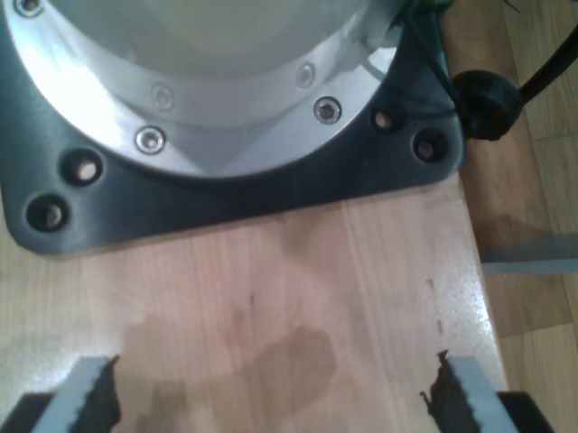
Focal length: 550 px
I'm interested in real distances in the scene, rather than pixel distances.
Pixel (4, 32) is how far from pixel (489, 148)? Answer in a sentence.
The actual distance between pixel (489, 148) and pixel (4, 32) is close to 37.5 inches.
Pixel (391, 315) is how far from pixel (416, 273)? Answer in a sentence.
The actual distance between pixel (416, 273) and pixel (391, 315) is close to 0.6 inches.
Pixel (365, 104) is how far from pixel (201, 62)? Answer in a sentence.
The actual distance between pixel (201, 62) and pixel (365, 104) is close to 3.2 inches.
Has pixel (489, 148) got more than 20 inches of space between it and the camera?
Yes.
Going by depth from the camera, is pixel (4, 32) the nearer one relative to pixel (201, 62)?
No.
